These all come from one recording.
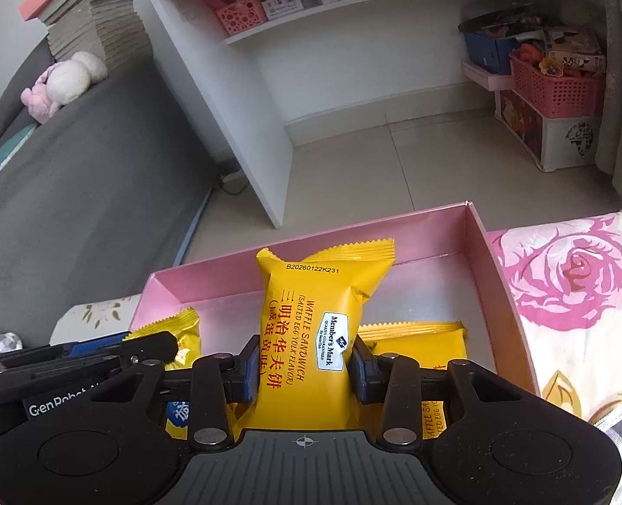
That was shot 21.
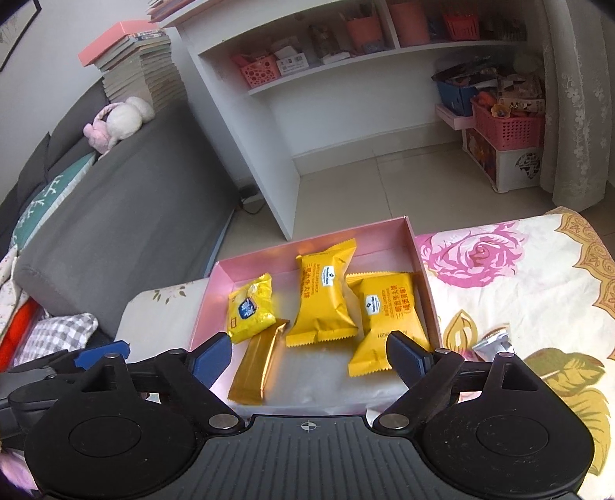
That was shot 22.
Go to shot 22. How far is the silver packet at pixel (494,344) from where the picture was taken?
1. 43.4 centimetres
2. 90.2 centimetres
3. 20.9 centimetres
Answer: 3. 20.9 centimetres
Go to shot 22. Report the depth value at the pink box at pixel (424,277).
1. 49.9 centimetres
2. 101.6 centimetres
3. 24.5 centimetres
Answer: 3. 24.5 centimetres
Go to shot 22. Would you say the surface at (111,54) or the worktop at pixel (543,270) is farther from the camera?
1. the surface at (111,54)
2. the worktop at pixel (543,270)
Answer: 1. the surface at (111,54)
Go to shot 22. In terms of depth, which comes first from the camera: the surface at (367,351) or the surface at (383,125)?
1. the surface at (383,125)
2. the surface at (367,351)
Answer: 2. the surface at (367,351)
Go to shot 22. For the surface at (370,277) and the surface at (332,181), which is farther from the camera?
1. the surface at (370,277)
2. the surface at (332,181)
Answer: 2. the surface at (332,181)
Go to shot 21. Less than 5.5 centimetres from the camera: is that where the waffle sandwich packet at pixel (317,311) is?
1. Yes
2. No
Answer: 2. No
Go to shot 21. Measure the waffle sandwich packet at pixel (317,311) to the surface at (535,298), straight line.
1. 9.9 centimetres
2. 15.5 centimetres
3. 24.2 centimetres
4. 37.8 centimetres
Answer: 2. 15.5 centimetres
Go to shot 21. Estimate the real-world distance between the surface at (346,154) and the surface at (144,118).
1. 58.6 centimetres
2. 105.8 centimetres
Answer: 1. 58.6 centimetres
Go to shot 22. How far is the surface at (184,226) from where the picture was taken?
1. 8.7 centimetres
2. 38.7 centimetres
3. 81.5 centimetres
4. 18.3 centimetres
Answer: 3. 81.5 centimetres
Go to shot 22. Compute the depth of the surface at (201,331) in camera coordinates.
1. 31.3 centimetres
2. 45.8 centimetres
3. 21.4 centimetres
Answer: 1. 31.3 centimetres
